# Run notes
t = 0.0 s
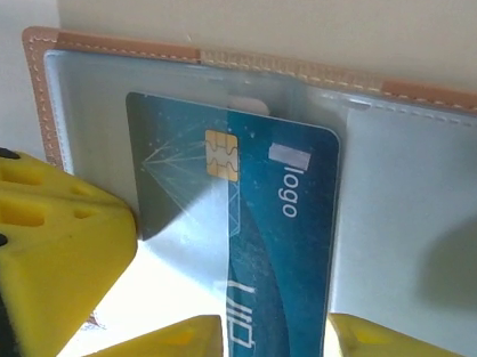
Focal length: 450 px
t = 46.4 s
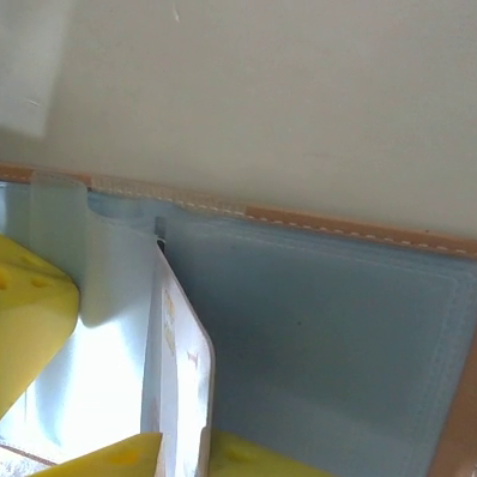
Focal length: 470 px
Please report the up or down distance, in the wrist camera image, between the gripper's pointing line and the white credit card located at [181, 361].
up 0.9 cm
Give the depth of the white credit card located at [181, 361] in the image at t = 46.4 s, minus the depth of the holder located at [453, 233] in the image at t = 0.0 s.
2.2 cm
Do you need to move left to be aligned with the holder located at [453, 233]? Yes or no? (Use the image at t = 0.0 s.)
no
